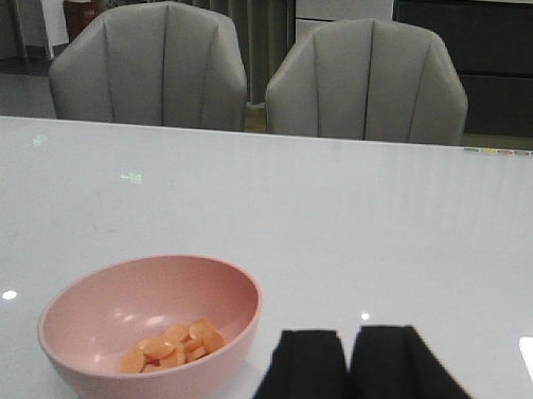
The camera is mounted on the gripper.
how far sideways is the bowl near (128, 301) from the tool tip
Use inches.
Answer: Left 6.0 in.
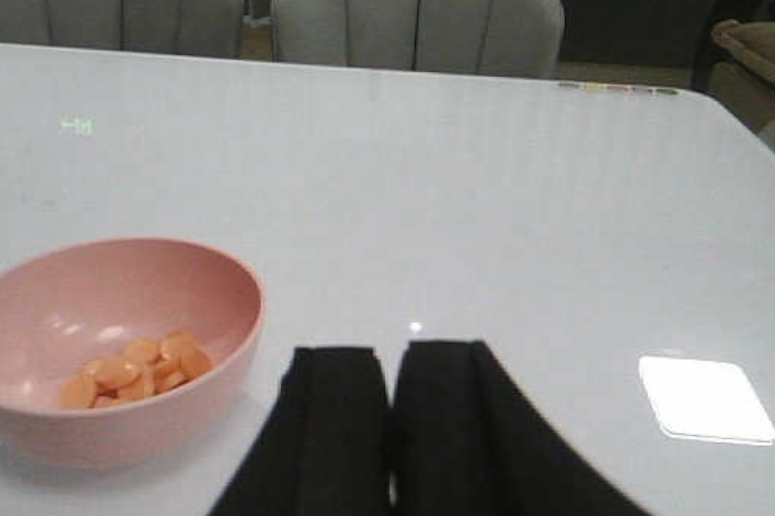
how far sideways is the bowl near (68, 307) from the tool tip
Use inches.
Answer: Left 6.0 in.
